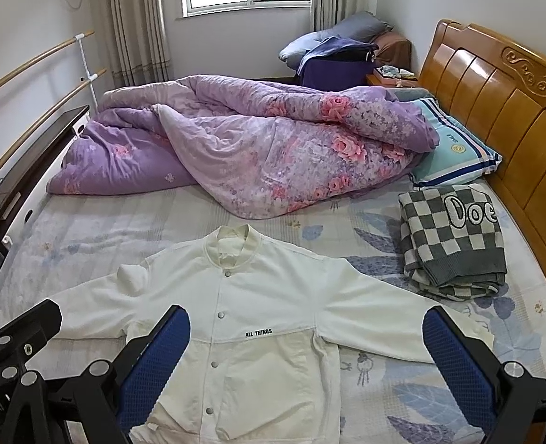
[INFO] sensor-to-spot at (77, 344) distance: 62 centimeters
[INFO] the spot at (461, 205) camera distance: 70 centimeters
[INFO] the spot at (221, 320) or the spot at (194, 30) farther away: The spot at (194, 30)
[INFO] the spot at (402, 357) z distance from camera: 57 centimeters
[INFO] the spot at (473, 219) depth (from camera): 68 centimeters
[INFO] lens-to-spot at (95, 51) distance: 236 centimeters
